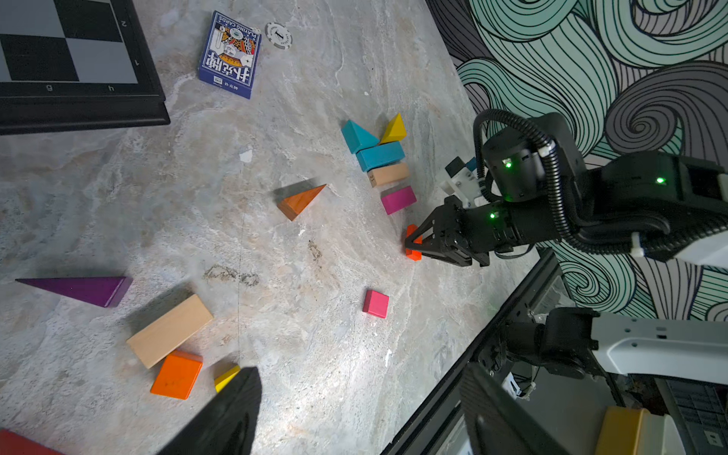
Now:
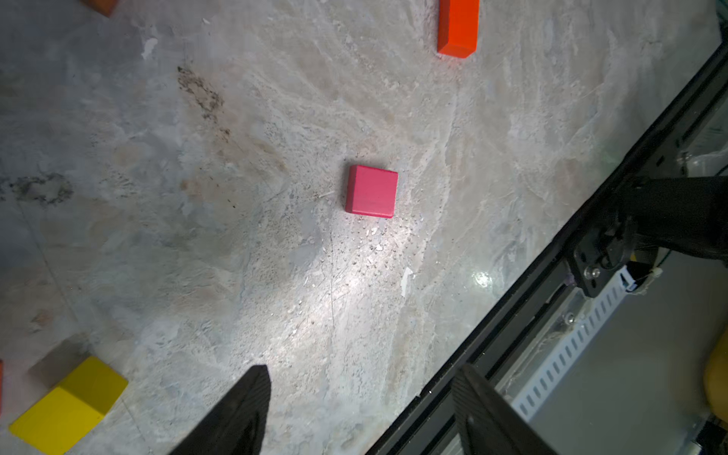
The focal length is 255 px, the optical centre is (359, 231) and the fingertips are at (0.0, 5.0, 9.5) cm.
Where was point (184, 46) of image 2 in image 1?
[313, 233]
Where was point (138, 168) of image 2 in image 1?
[284, 277]
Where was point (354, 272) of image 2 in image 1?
[363, 346]
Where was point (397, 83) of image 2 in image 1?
[389, 257]
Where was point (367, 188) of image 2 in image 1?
[374, 301]
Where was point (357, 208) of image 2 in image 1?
[369, 310]
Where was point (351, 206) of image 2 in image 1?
[366, 309]
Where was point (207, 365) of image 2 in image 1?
[285, 385]
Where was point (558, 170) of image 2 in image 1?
[465, 309]
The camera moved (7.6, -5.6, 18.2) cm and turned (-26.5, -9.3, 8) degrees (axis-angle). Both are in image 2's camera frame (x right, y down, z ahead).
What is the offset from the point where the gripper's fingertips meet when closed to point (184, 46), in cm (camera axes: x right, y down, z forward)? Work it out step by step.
Match in image 1: (313, 233)
Lens distortion: small
Without the rotation = (313, 233) rotated by (26.5, 9.3, -8) degrees = (345, 112)
Shift in x = 345 - 184 = 161 px
Pixels from centre = 345 - 359 = -14 px
Depth = (focal length * move right - pixels from centre * move ahead) / shift = (255 * 7.6 - (-14) * 18.2) / 161 = (1938 - (-254.8)) / 161 = 2192.8 / 161 = 13.6 cm
Right of the camera ≈ -9.3 cm
Down from the camera ≈ -9.3 cm
From the fingertips = (right, down, depth) - fingertips = (-9.3, -9.3, 13.6) - (0.0, 5.0, 9.5) = (-9.3, -14.3, 4.1) cm
Between the fingers? no
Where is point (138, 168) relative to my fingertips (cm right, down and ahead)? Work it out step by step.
Match in image 1: (284, 277)
Lens distortion: small
Without the rotation = (284, 277) rotated by (26.5, 9.3, -8) degrees = (326, 164)
Shift in x = 326 - 138 = 188 px
Pixels from centre = 326 - 359 = -33 px
Depth = (focal length * move right - pixels from centre * move ahead) / shift = (255 * 7.6 - (-33) * 18.2) / 188 = (1938 - (-600.6)) / 188 = 2538.6 / 188 = 13.5 cm
Right of the camera ≈ -11.7 cm
Down from the camera ≈ -3.1 cm
From the fingertips = (right, down, depth) - fingertips = (-11.7, -3.1, 13.5) - (0.0, 5.0, 9.5) = (-11.7, -8.1, 4.0) cm
Between the fingers? no
